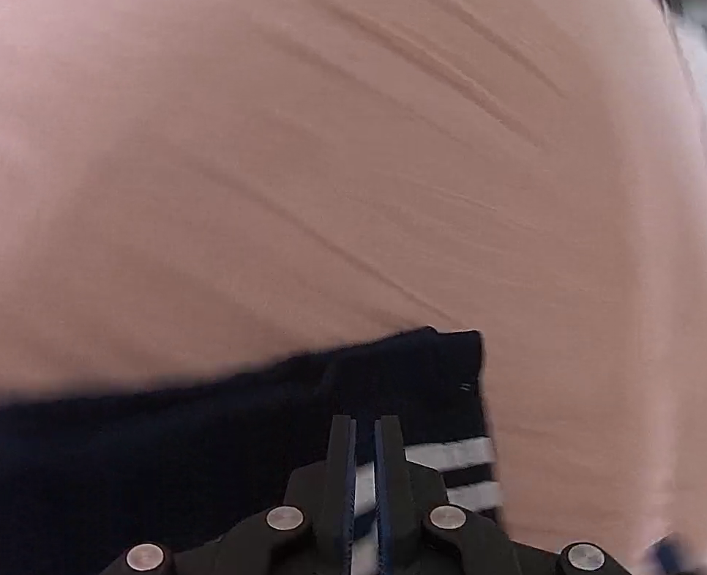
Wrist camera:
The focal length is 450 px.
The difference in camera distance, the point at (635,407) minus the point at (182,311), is 0.107 m.
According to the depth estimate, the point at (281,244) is 0.176 m from the camera.
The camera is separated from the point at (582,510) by 0.218 m.
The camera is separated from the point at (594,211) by 0.280 m.
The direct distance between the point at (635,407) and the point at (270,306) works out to 0.255 m.
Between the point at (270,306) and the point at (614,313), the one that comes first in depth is the point at (270,306).
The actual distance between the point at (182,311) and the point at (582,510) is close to 0.239 m.
